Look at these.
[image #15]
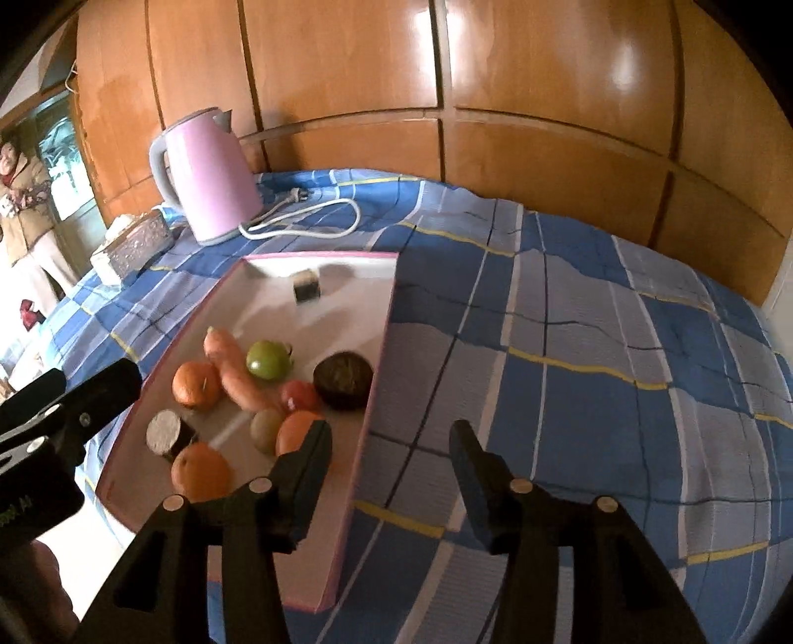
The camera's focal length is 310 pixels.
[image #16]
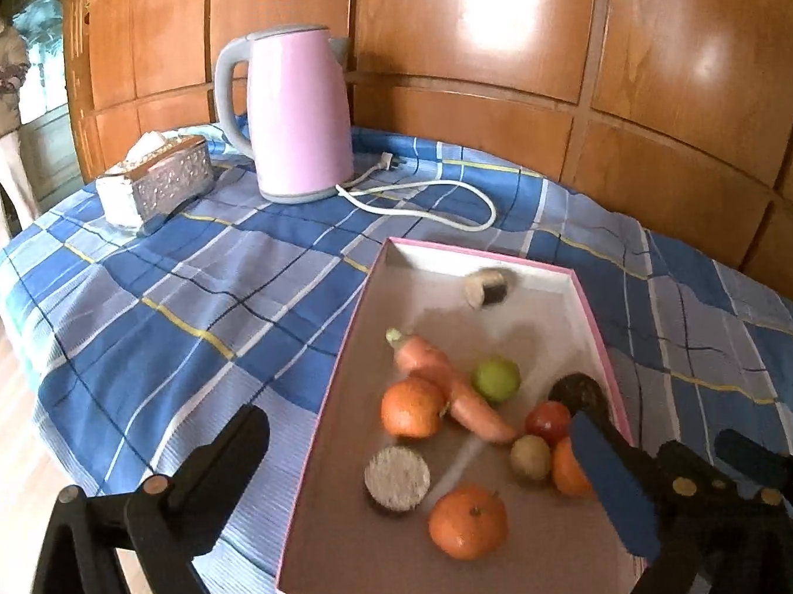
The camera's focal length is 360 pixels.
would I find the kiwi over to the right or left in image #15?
left
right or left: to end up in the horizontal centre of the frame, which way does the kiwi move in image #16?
left
